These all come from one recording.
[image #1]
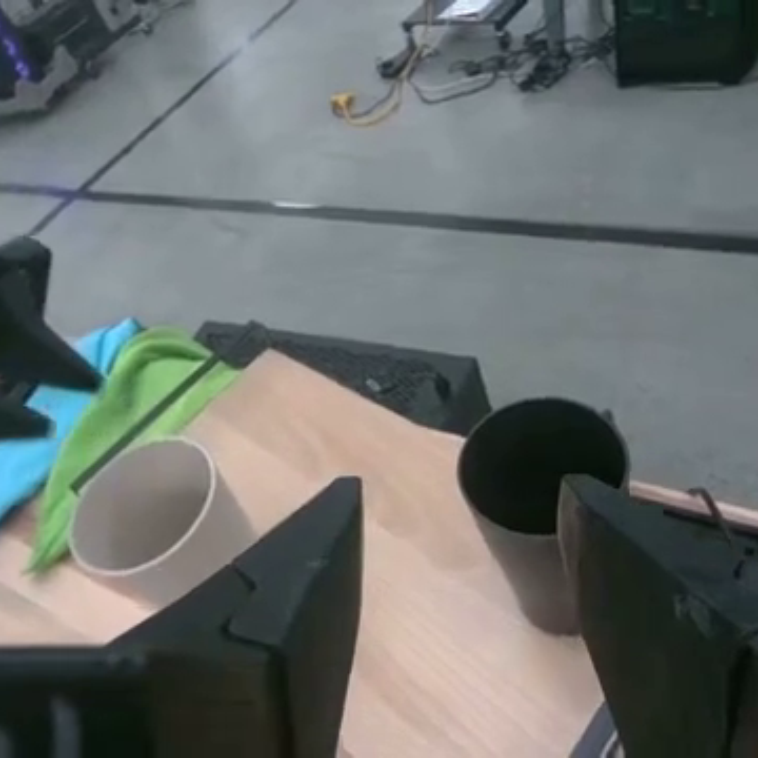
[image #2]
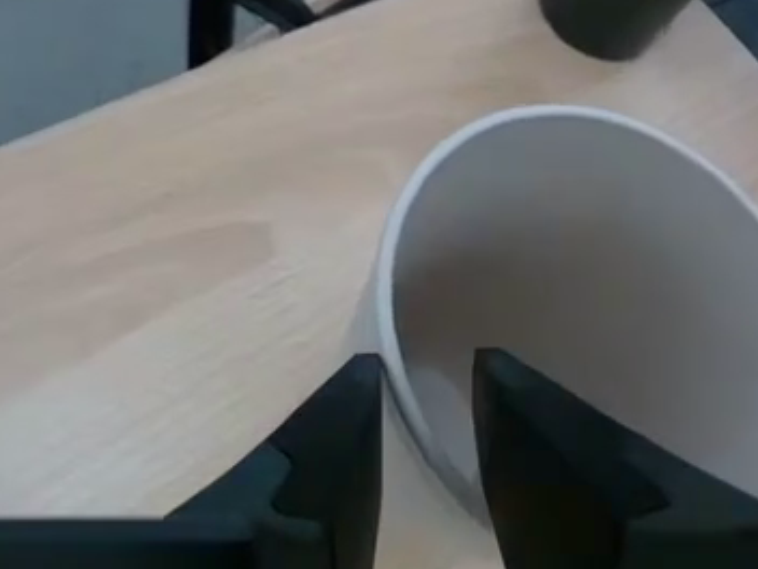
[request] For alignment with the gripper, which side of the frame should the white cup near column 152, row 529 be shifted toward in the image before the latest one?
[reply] Right.
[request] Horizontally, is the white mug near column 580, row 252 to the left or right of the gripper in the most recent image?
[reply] Right.
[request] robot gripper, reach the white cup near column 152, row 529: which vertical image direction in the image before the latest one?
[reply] Down.
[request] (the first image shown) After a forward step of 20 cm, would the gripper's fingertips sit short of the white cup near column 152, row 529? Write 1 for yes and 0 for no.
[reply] 1
